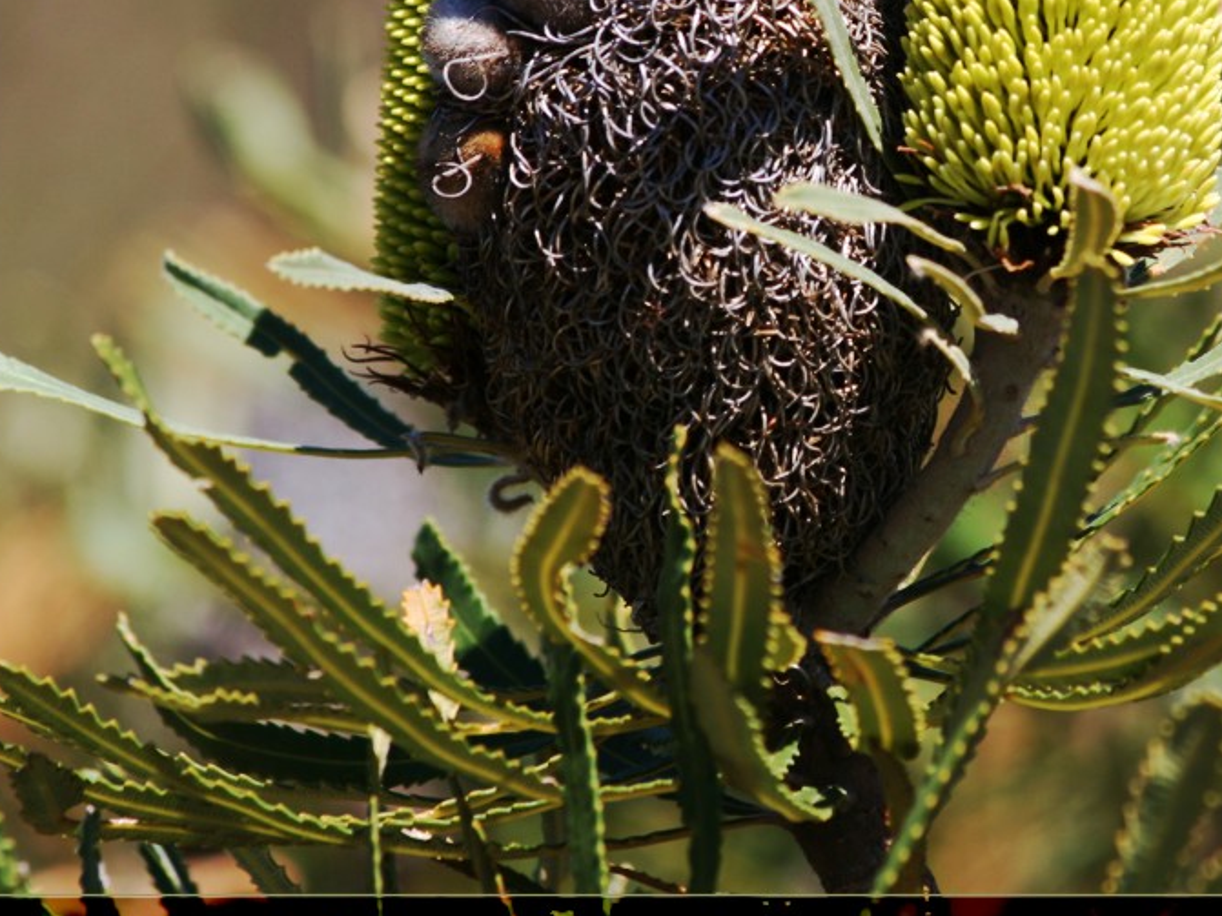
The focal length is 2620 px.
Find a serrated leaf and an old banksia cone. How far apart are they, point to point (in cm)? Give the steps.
Serrated leaf: pixel (1026, 543), depth ~ 43.0 cm
Old banksia cone: pixel (660, 130), depth ~ 48.0 cm
Offset in the image plane ~ 9.4 cm
Depth offset = 48.0 - 43.0 = 5.0 cm
Total distance = sqrt(offset in the image plane**2 + depth offset**2) = sqrt(9.4**2 + 5.0**2) = 10.6 cm
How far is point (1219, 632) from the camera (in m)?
0.436
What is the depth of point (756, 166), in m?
0.483
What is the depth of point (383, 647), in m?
0.447
